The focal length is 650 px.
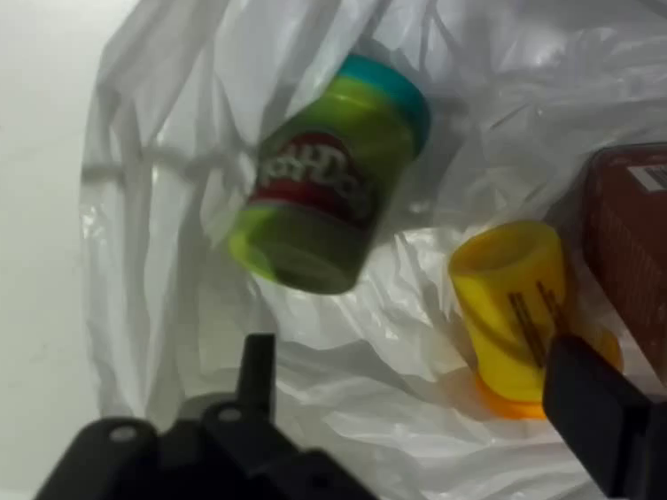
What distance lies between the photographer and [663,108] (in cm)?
21.4

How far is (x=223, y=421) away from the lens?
0.380 ft

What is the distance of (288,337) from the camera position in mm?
245

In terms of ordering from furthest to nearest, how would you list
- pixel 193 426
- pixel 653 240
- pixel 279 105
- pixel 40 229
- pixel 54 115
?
pixel 40 229 > pixel 54 115 > pixel 279 105 > pixel 653 240 > pixel 193 426

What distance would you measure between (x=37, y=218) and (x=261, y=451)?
0.18 meters

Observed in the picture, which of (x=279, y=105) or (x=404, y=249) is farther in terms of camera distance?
(x=404, y=249)

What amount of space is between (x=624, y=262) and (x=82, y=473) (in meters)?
0.16

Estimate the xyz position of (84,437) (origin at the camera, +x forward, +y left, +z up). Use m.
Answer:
(0.109, 0.043, -0.032)

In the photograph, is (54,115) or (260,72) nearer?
(260,72)

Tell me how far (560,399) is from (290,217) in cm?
8.4

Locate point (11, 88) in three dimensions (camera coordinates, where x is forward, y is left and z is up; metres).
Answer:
(0.217, 0.109, 0.055)

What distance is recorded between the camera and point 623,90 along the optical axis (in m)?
0.21

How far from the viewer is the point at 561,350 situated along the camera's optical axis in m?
0.16

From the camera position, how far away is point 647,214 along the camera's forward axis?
18.7 centimetres

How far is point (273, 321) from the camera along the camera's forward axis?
0.24 m

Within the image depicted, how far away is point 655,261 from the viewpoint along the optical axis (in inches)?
6.94

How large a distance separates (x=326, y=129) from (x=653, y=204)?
0.10 m

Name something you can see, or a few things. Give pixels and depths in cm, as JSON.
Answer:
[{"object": "yellow tub", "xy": [514, 310], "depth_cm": 21.2}, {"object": "teal lid", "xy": [392, 87], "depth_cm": 20.0}]
